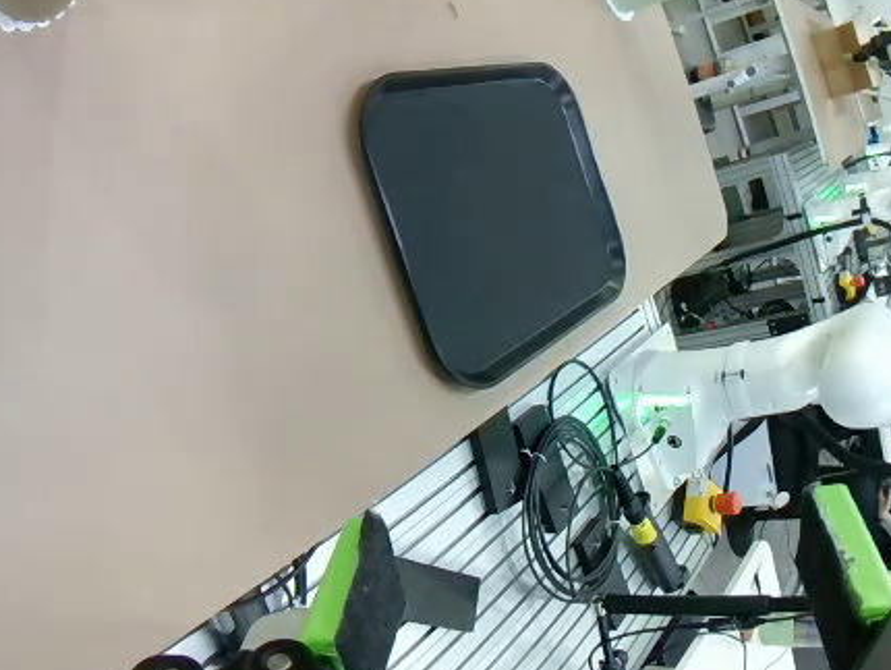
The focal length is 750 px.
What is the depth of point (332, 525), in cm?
46.4
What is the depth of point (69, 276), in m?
0.35
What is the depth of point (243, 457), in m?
0.42
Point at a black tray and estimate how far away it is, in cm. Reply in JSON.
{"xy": [479, 152], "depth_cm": 66.6}
